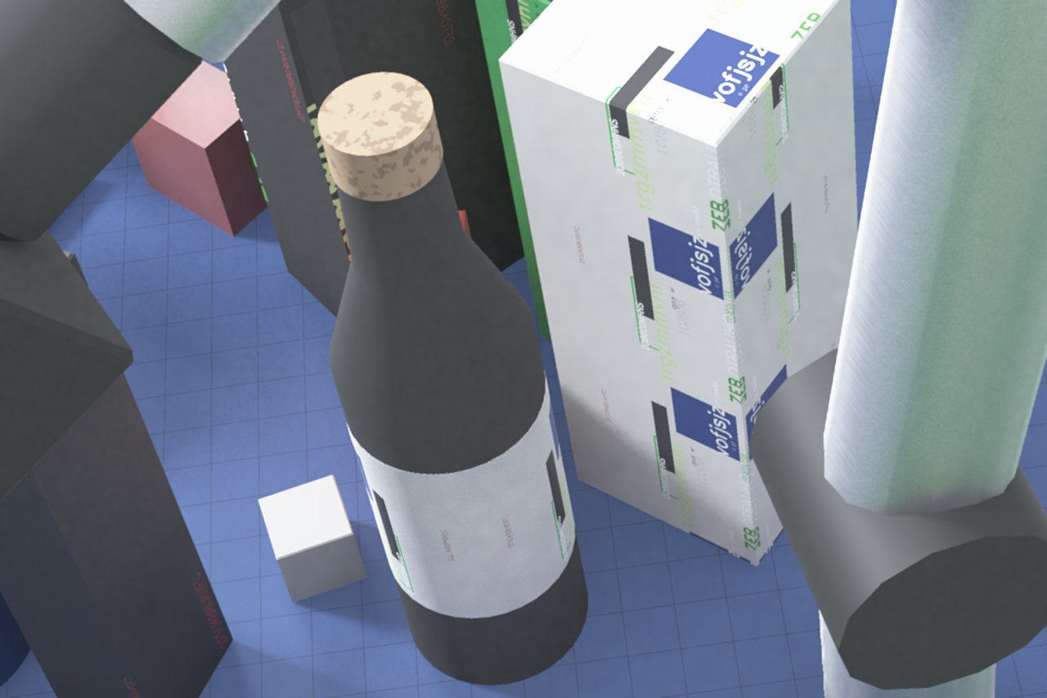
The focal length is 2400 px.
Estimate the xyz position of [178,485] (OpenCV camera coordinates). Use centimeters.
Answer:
(-12.1, 4.8, 84.2)

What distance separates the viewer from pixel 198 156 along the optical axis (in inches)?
34.93

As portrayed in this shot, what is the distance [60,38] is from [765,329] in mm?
323

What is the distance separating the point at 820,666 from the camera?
2.500 ft

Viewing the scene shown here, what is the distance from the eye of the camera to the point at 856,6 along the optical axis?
952 mm

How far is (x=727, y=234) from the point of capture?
0.67 meters

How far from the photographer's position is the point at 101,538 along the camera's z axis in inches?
27.57

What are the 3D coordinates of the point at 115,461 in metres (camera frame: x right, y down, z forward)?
(-0.118, 0.033, 0.697)

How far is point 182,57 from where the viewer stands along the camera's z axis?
447 millimetres

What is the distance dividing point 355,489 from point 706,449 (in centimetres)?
14.0

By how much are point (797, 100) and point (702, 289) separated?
62 millimetres

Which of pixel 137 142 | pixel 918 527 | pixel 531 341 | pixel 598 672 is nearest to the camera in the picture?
pixel 918 527

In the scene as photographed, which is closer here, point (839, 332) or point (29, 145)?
point (29, 145)

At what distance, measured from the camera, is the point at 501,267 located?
0.88 metres

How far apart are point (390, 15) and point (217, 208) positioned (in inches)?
6.48

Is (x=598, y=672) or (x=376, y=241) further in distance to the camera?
(x=598, y=672)

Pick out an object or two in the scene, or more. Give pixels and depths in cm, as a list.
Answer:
- box [686,234]: 67.5 cm

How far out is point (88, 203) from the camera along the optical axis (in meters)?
0.94
